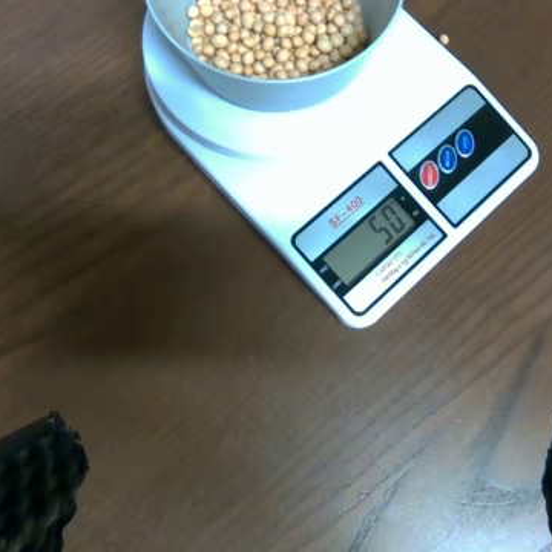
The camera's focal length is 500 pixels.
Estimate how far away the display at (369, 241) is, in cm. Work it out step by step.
Physical span ≈ 5.1 cm
Opposite edges: (336, 272), (404, 210)
Apparent span = √((404 - 336)² + (272 - 210)²) = 92 px
Depth = focal length × physical span / apparent span = 500 × 5.1 / 92 = 27.7 cm
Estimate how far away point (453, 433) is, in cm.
26.4
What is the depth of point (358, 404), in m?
0.265
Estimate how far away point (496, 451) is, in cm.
26.3
